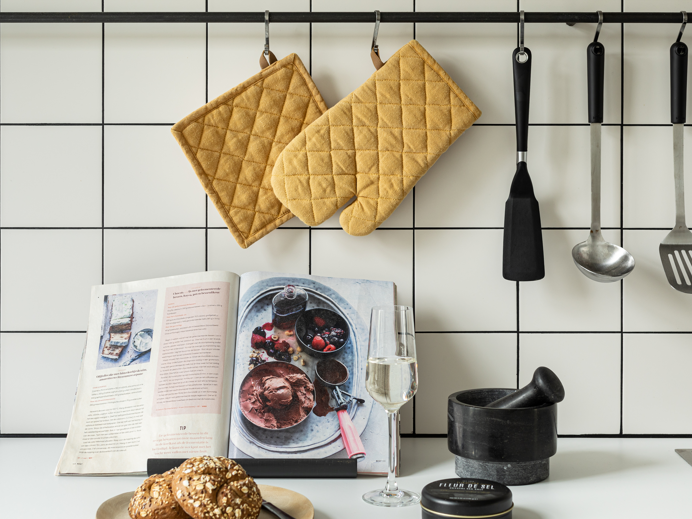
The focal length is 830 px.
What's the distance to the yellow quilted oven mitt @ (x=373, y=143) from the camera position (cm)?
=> 117.3 centimeters
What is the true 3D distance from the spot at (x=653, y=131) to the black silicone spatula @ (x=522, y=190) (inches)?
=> 8.6 inches
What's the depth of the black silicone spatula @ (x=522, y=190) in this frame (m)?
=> 1.170 meters
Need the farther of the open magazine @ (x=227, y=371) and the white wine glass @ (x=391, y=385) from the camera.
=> the open magazine
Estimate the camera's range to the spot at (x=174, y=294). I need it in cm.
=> 115.4 centimeters
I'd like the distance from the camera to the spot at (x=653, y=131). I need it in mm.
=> 1202 millimeters
